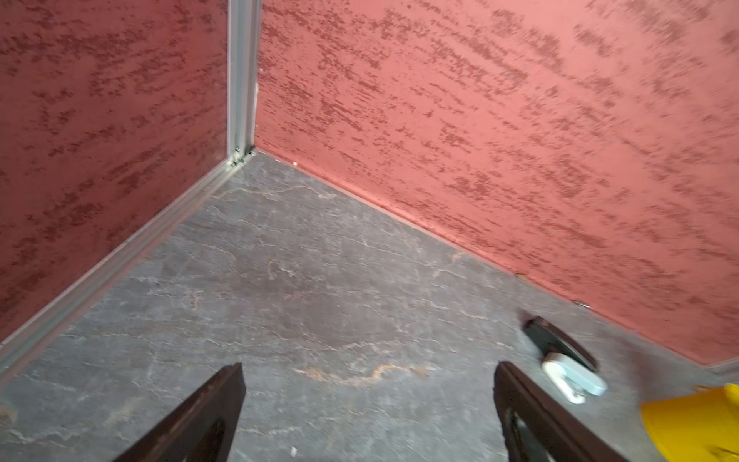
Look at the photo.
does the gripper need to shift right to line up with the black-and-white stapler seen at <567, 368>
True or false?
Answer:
true
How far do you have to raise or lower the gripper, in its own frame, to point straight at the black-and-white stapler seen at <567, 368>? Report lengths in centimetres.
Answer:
down by 26.5 centimetres
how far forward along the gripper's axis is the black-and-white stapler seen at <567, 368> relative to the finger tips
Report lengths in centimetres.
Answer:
about 19.8 centimetres
